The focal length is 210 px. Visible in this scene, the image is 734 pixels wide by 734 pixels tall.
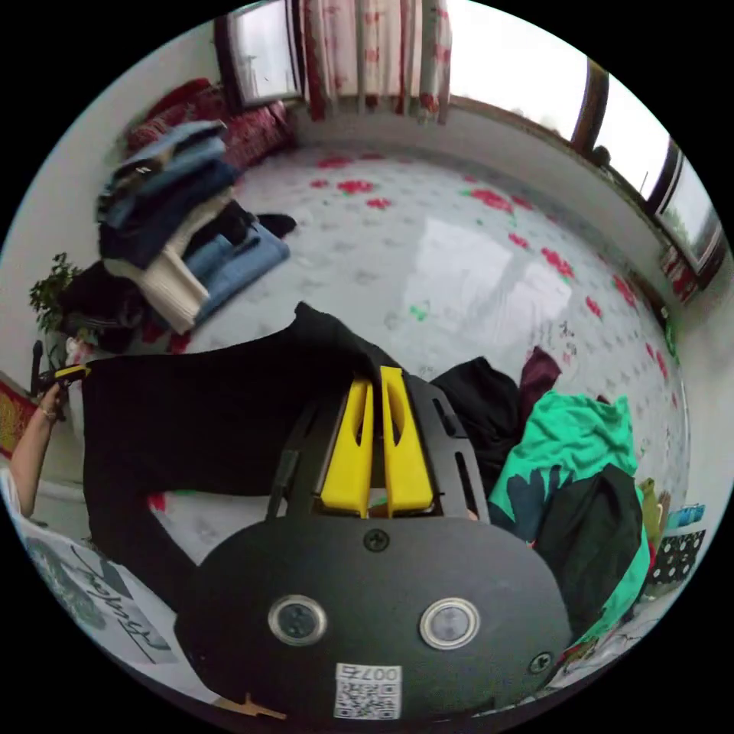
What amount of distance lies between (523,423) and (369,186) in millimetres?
943

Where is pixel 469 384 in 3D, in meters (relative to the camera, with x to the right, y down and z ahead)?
(0.171, 0.017, 0.344)

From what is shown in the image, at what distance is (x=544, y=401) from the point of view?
31.9 centimetres

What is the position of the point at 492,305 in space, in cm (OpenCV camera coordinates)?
(29.1, -16.2, 44.3)

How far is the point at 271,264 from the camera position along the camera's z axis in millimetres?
472

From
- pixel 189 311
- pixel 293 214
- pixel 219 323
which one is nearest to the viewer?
pixel 189 311

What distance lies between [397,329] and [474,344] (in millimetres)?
162

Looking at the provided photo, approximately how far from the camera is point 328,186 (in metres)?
0.68

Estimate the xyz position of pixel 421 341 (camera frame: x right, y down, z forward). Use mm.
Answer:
(102, -64, 407)

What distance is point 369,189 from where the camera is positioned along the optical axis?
25.60 inches

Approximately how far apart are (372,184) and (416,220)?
0.33 m

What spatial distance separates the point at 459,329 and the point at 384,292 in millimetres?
180

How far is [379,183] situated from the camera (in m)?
0.68

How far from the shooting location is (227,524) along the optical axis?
0.911ft

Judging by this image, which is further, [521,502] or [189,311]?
[189,311]

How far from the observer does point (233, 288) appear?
43.0 centimetres

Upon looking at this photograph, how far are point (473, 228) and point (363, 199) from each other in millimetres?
396

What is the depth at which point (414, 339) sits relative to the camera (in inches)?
16.10

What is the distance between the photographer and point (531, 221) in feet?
2.07

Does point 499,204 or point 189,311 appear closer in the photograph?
point 189,311

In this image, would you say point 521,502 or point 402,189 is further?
point 402,189

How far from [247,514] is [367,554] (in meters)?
0.38

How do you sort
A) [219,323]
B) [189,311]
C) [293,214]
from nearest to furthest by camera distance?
[189,311]
[219,323]
[293,214]
